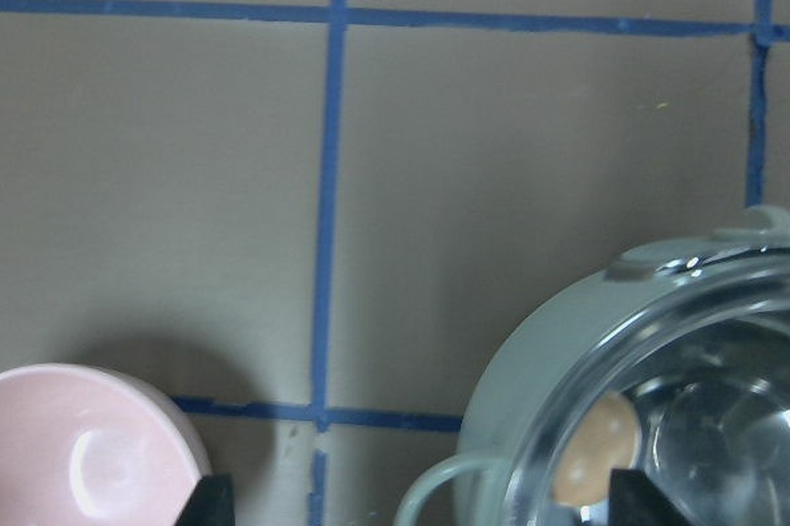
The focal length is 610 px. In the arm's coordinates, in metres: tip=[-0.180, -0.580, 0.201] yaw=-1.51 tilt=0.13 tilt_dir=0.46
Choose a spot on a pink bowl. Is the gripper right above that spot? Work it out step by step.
Pink bowl: at (71, 464)
Going straight down, the gripper lands at: (408, 369)
Error right in the picture ≈ -0.200 m
Error up in the picture ≈ -0.054 m
Picture right, in the arm's axes = (cos(yaw), sin(yaw)) = (cos(-1.51), sin(-1.51)) = (0.061, -0.998)
Picture up, in the arm's axes = (-sin(yaw), cos(yaw)) = (0.998, 0.061)
Move = error right × picture right + error up × picture up = -0.200 × (0.061, -0.998) + (-0.054) × (0.998, 0.061) = (-0.066, 0.196) m
Target = tip + move = (-0.180, -0.580) + (-0.066, 0.196) = (-0.246, -0.384) m
Distance to move = √((-0.066)² + 0.196²) = 0.207 m
Lined up (within 0.02 m)? 0.207 ≥ 0.02, so no
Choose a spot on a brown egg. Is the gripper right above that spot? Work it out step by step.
Brown egg: at (606, 438)
Going straight down, the gripper lands at: (408, 369)
Error right in the picture ≈ 0.091 m
Error up in the picture ≈ -0.022 m
Picture right, in the arm's axes = (cos(yaw), sin(yaw)) = (cos(-1.51), sin(-1.51)) = (0.061, -0.998)
Picture up, in the arm's axes = (-sin(yaw), cos(yaw)) = (0.998, 0.061)
Move = error right × picture right + error up × picture up = 0.091 × (0.061, -0.998) + (-0.022) × (0.998, 0.061) = (-0.016, -0.092) m
Target = tip + move = (-0.180, -0.580) + (-0.016, -0.092) = (-0.196, -0.672) m
Distance to move = √((-0.016)² + (-0.092)²) = 0.093 m
Lined up (within 0.02 m)? 0.093 ≥ 0.02, so no
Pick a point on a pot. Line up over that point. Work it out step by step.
Pot: at (640, 388)
Going straight down, the gripper lands at: (408, 369)
Error right in the picture ≈ 0.119 m
Error up in the picture ≈ -0.003 m
Picture right, in the arm's axes = (cos(yaw), sin(yaw)) = (cos(-1.51), sin(-1.51)) = (0.061, -0.998)
Picture up, in the arm's axes = (-sin(yaw), cos(yaw)) = (0.998, 0.061)
Move = error right × picture right + error up × picture up = 0.119 × (0.061, -0.998) + (-0.003) × (0.998, 0.061) = (0.004, -0.119) m
Target = tip + move = (-0.180, -0.580) + (0.004, -0.119) = (-0.176, -0.699) m
Distance to move = √(0.004² + (-0.119)²) = 0.119 m
Lined up already (within 0.02 m)? 0.119 ≥ 0.02, so no
